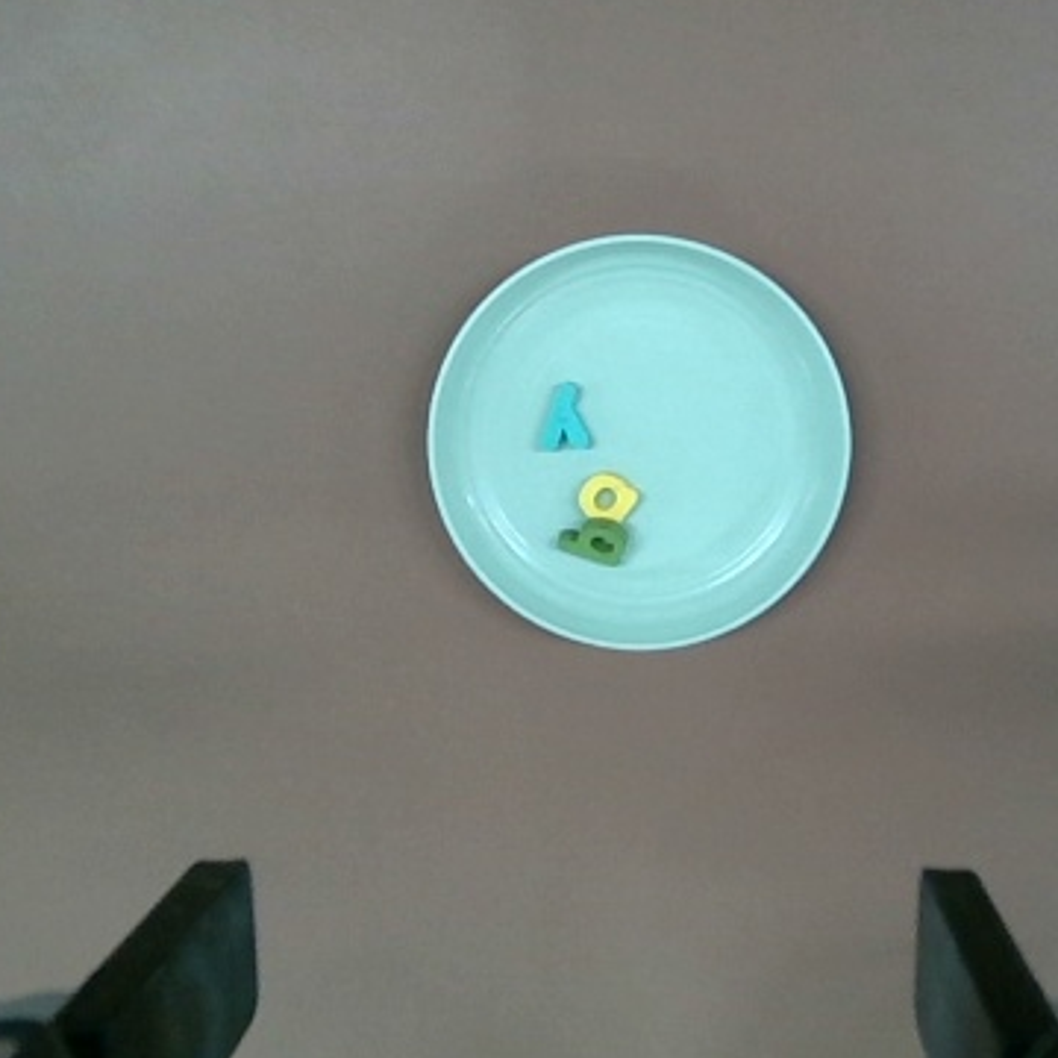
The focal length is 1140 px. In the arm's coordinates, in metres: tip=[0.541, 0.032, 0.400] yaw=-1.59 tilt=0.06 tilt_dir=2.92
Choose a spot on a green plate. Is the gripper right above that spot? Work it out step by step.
Green plate: at (724, 360)
Where the gripper would land: (651, 458)
Gap right in the picture: about 0.036 m
Gap up in the picture: about 0.048 m
Picture right, in the arm's axes = (cos(yaw), sin(yaw)) = (cos(-1.59), sin(-1.59)) = (-0.019, -1.000)
Picture up, in the arm's axes = (-sin(yaw), cos(yaw)) = (1.000, -0.019)
Move = gap right * picture right + gap up * picture up = 0.036 * (-0.019, -1.000) + 0.048 * (1.000, -0.019) = (0.047, -0.037) m
New position = tip + move = (0.541, 0.032) + (0.047, -0.037) = (0.588, -0.005) m
Length of the move = sqrt(0.047^2 + (-0.037)^2) = 0.060 m
Lined up (within 0.02 m)? 0.060 >= 0.02, so no
